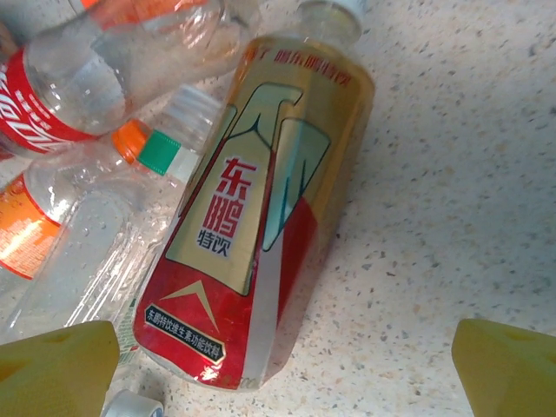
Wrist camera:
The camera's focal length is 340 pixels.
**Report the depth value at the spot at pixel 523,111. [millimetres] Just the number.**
156

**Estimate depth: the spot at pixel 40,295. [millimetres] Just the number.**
174

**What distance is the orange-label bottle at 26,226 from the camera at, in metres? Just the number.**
0.191

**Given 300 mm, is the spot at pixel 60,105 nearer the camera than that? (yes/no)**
Yes

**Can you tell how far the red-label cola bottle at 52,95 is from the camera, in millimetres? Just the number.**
184

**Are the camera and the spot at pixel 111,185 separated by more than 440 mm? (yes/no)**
No

